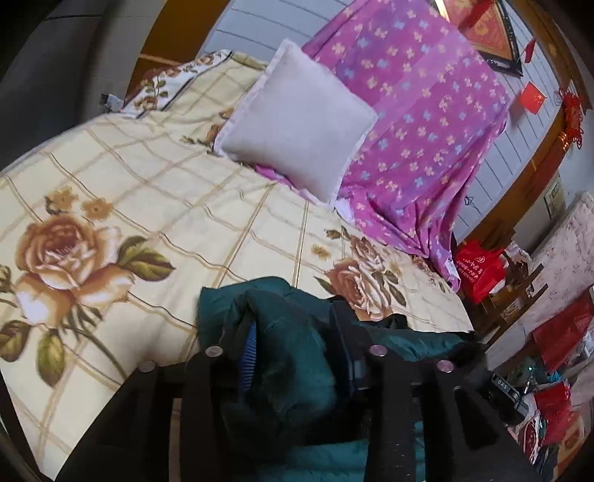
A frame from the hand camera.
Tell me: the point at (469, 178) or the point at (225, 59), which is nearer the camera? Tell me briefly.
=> Going with the point at (225, 59).
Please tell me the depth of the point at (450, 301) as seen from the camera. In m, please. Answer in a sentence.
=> It's roughly 0.711 metres from the lens.
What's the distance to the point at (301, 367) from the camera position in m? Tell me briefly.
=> Depth: 0.092 metres.
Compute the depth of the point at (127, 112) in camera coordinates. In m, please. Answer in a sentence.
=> It's about 0.431 metres away.
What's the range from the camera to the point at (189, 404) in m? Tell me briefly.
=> Roughly 0.051 metres.
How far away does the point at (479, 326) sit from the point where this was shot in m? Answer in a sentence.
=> That's 0.968 metres.
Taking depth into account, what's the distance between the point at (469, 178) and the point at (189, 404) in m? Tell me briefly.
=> Approximately 1.103 metres.
